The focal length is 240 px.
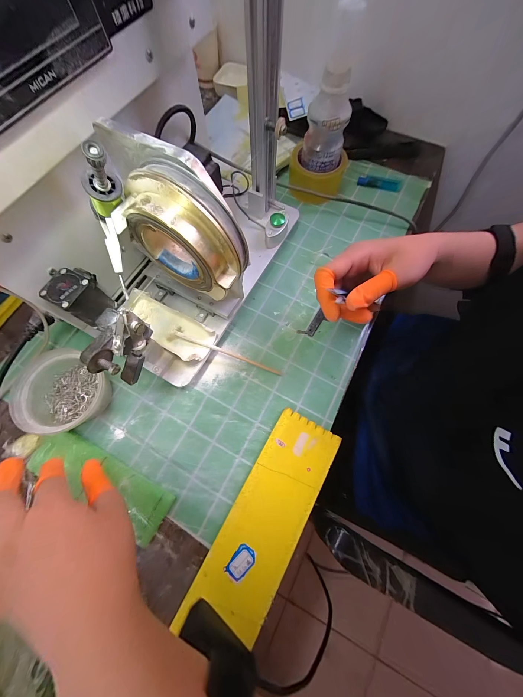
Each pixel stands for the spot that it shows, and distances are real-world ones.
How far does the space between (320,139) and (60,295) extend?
413 mm

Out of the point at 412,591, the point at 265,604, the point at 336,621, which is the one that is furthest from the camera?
the point at 336,621

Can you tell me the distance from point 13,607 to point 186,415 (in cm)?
19.2

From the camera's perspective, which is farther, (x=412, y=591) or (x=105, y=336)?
(x=412, y=591)

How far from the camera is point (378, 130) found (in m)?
0.472

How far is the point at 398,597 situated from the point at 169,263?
0.474 metres

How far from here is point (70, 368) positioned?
31.2cm

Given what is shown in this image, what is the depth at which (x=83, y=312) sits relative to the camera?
268mm

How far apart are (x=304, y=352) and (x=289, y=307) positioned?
0.254ft

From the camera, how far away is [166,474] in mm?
295

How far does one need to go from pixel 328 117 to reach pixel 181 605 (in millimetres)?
619

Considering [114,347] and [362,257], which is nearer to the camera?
[114,347]

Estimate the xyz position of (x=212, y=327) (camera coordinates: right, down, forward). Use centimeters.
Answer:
(-7.0, -3.0, 33.9)

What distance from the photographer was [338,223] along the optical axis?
16.62 inches

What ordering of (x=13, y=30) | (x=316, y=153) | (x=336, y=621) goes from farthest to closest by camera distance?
(x=336, y=621), (x=316, y=153), (x=13, y=30)

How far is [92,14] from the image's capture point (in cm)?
17.1

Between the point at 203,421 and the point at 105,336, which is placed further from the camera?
the point at 203,421

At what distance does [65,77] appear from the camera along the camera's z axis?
6.88 inches

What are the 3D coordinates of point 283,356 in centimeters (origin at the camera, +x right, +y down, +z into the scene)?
(3.3, 1.2, 34.6)

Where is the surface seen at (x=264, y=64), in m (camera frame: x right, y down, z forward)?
(0.003, -0.287, 0.241)

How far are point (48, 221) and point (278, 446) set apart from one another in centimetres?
35.4

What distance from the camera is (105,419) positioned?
1.039 ft

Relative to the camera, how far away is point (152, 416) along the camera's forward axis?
0.319 metres
